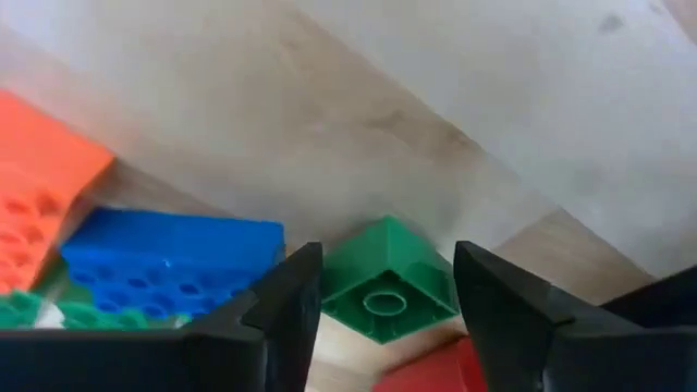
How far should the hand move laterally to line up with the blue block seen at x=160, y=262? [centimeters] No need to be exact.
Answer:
7 centimeters to the left
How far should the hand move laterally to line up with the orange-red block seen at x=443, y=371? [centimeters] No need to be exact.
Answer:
3 centimeters to the right
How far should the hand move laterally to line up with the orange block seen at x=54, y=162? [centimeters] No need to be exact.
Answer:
9 centimeters to the left
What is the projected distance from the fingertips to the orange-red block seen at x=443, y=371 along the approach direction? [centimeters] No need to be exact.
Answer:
2 centimeters
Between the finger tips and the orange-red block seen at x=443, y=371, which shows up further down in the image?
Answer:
the orange-red block seen at x=443, y=371
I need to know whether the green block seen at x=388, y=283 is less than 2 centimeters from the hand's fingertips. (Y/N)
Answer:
Y
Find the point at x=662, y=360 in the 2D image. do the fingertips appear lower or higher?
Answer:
higher
